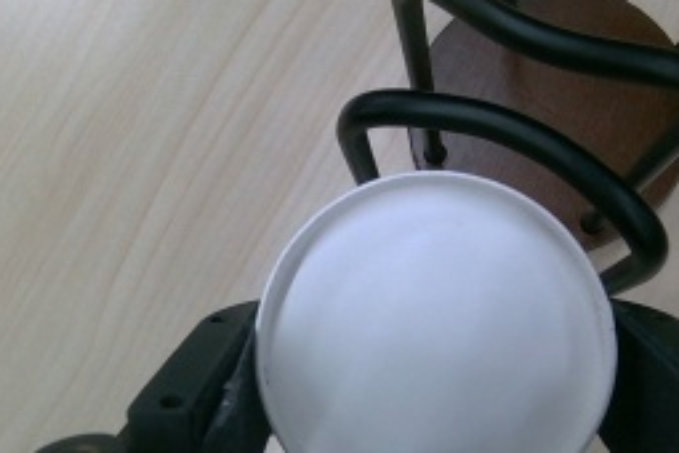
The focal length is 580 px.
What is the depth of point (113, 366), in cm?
23.9
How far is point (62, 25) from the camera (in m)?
0.257
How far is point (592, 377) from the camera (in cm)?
8.2
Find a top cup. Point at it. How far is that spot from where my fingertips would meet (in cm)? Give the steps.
Where the fingertips would meet: pixel (427, 342), depth ~ 11.4 cm
Top cup: pixel (438, 350), depth ~ 8.4 cm
Forward = object depth - fingertip depth = 8.4 - 11.4 = -3.0 cm
Right of the fingertips ~ -0.1 cm
Down from the fingertips ~ -0.1 cm
Distance = sqrt(forward**2 + right**2 + down**2) = sqrt((-3.0)**2 + (-0.1)**2 + (-0.1)**2) = 3.0 cm
